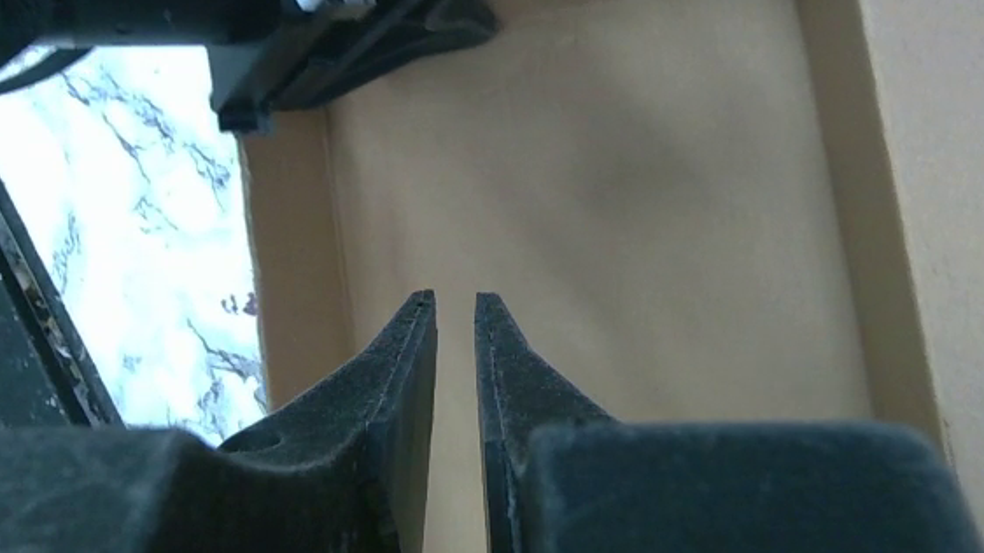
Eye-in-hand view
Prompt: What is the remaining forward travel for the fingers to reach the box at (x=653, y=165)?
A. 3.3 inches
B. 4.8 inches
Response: A

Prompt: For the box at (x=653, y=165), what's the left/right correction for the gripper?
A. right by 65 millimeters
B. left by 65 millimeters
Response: A

